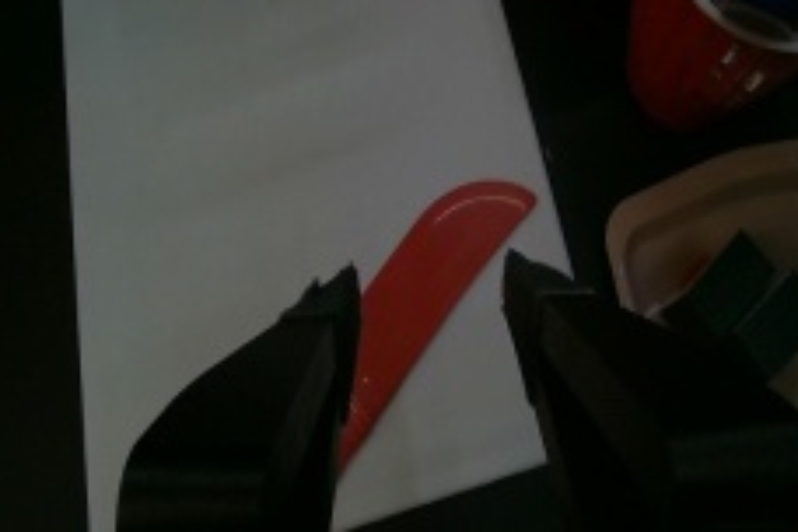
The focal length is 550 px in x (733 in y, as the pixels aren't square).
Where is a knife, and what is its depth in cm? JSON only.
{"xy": [435, 295], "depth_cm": 28.6}
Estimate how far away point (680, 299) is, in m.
0.25
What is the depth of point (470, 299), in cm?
28.5
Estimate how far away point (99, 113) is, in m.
0.33
